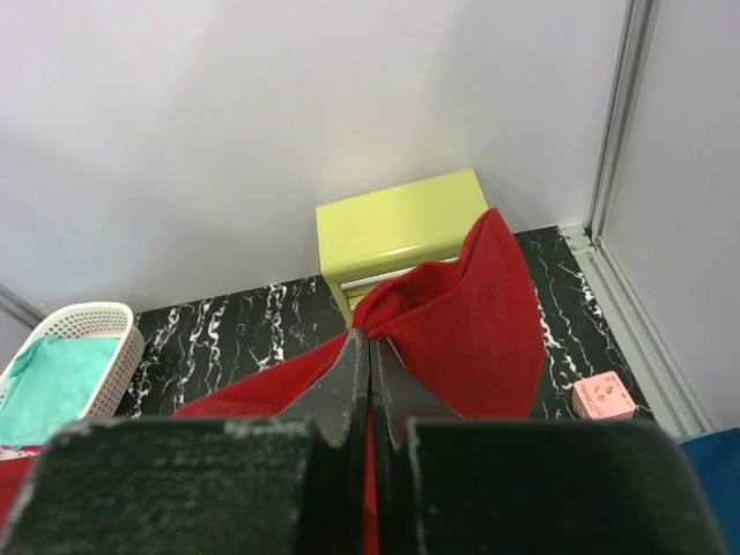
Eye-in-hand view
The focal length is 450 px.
Query: Looking from the camera, how much further away is the spot at pixel 374,187 than the spot at pixel 503,349? Answer in m. Leave out the unit.
Result: 0.620
Query: Pick the nearer of the spot at pixel 83,289 and the spot at pixel 179,23.
Result: spot at pixel 179,23
Query: Camera distance of the spot at pixel 557,391? Answer in m. Leave out the unit.
Result: 0.691
Query: Depth to the spot at pixel 421,101, please. Answer in m. Leave out the unit.
Result: 0.679
Query: Depth estimate for the spot at pixel 673,192, please. Answer in m. Leave out the unit.
Result: 0.625
Query: Estimate how far the spot at pixel 673,192 lies from the spot at pixel 83,289 in the physical scene. Answer in m. Leave out the unit.
Result: 1.078
